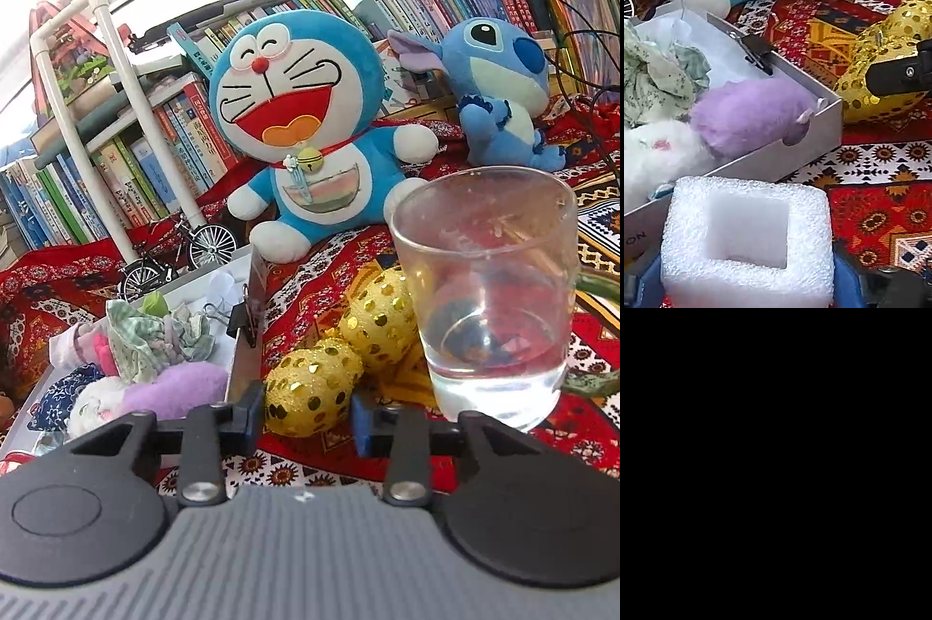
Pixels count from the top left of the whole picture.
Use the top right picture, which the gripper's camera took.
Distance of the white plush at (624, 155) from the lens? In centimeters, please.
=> 19.8 cm from the camera.
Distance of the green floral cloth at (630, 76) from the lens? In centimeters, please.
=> 24.5 cm from the camera.
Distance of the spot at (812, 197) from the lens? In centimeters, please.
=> 14.3 cm from the camera.
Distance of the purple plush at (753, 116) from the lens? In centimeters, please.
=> 21.6 cm from the camera.
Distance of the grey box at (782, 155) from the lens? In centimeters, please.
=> 22.5 cm from the camera.
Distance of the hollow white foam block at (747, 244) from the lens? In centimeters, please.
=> 13.6 cm from the camera.
